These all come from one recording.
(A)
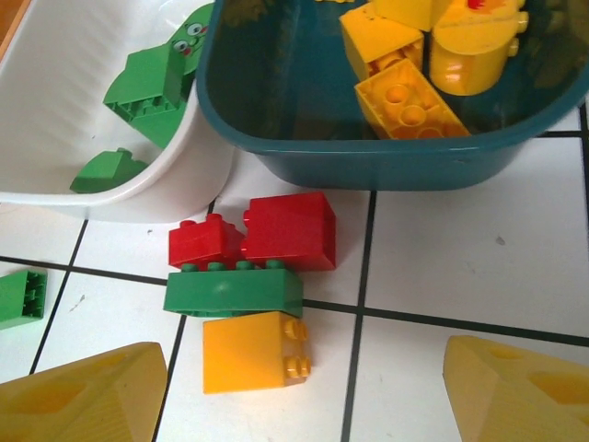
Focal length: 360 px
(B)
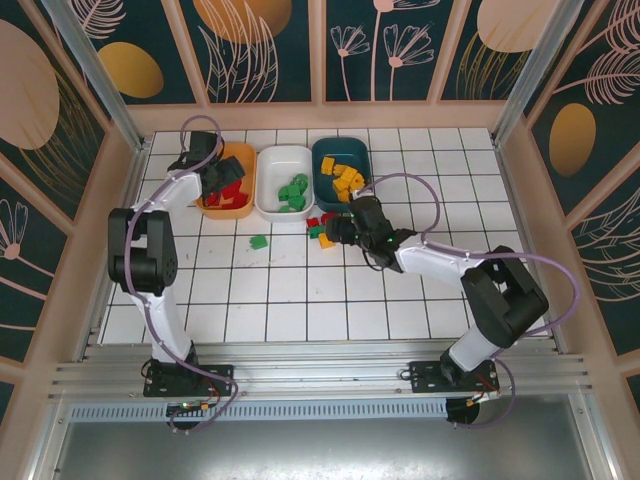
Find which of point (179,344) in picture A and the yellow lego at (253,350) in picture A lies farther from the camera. point (179,344) in picture A
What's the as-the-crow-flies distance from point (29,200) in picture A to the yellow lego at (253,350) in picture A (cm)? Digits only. 13.9
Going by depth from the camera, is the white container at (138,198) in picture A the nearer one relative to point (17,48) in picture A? yes
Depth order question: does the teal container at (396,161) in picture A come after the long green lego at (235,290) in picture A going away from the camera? no
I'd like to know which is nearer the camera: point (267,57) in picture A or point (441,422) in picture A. point (441,422) in picture A
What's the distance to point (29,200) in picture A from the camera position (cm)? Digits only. 18.6
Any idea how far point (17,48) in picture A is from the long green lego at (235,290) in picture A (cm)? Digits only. 23.0
